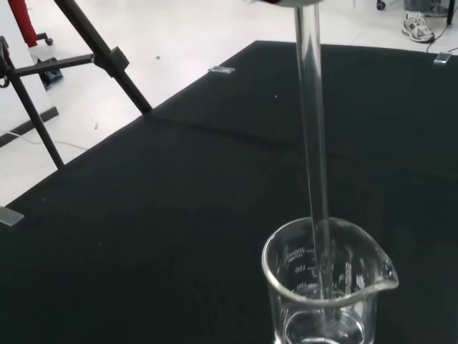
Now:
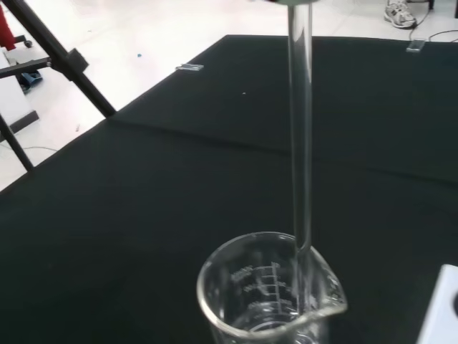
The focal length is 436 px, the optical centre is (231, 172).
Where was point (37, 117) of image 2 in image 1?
[57, 113]
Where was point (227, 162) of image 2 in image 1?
[263, 159]
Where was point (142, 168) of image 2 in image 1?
[181, 161]
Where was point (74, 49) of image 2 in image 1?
[117, 48]
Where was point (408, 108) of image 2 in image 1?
[438, 116]
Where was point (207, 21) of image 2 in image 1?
[225, 26]
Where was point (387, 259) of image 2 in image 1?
[420, 253]
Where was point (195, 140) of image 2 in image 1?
[230, 138]
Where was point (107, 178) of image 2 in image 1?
[148, 170]
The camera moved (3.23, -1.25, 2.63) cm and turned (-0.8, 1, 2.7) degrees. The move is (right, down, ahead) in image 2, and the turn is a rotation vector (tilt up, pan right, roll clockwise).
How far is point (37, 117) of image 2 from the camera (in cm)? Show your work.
Same point in image 1: (57, 113)
Lens distortion: small
Without the rotation = (57, 113) rotated by (0.8, -1, -2.7) degrees = (45, 115)
Shift in x = 45 - 37 = 8 px, too small to triangulate
Depth by eye ≈ 246.6 cm
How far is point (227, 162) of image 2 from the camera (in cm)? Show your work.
Same point in image 1: (263, 159)
Lens distortion: small
Without the rotation = (263, 159) rotated by (0.8, -1, -2.7) degrees = (255, 152)
Shift in x = 255 - 227 = 28 px
Pixels from centre = 255 - 231 = 24 px
Depth = (focal length · move right - pixels from centre · move ahead) / shift = (436 · 3.23 - 24 · 2.63) / 28 = (1408.28 - 63.12) / 28 = 1345.16 / 28 = 48.0 cm
